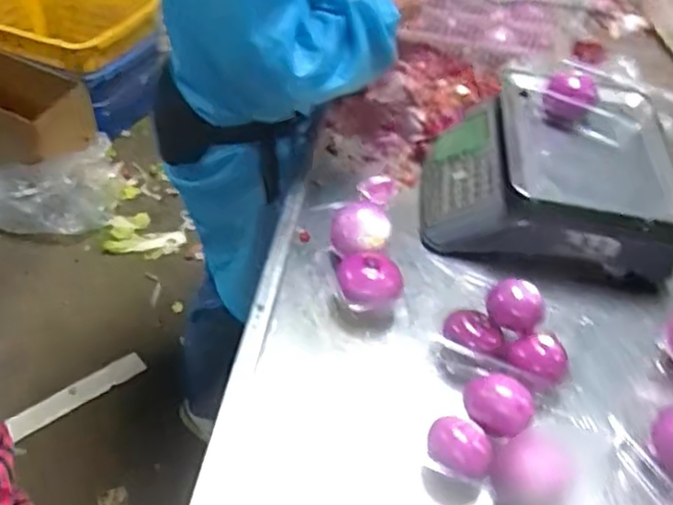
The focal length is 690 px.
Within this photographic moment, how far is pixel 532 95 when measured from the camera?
3.454 feet

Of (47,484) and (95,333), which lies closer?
(47,484)

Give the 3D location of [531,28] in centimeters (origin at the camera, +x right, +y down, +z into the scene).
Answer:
(34.8, -40.0, 124.3)

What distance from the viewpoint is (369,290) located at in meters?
0.831

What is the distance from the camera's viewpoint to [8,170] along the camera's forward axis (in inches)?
66.37

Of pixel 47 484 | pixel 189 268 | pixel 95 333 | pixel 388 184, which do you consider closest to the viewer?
pixel 388 184

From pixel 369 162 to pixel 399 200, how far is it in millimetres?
87

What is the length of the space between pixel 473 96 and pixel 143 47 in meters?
1.088

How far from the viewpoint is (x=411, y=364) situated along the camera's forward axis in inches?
31.87

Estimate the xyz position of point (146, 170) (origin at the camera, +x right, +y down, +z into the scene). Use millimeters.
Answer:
(-552, -239, 1969)

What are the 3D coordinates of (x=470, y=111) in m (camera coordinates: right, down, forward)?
(0.212, -0.224, 1.099)

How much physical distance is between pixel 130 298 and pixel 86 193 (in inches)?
13.57

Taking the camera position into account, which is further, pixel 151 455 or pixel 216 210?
pixel 151 455

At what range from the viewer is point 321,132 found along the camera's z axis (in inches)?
42.03

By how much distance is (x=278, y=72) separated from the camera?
840 mm

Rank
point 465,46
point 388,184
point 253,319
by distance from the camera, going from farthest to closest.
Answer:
point 465,46 > point 388,184 > point 253,319

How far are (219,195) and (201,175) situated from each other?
4.3cm

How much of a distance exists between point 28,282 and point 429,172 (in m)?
1.121

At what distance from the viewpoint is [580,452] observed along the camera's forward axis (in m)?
0.736

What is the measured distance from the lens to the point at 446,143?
3.521ft

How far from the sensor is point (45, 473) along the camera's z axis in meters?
1.402

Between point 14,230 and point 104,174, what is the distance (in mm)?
273

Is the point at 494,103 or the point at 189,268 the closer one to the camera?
the point at 494,103
